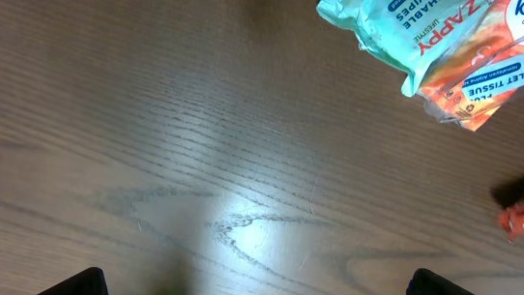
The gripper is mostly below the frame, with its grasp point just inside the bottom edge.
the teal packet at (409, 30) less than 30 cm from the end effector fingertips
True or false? True
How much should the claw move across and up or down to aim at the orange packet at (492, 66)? Right 14.1 cm, then up 4.9 cm
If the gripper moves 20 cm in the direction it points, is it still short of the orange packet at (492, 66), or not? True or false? False
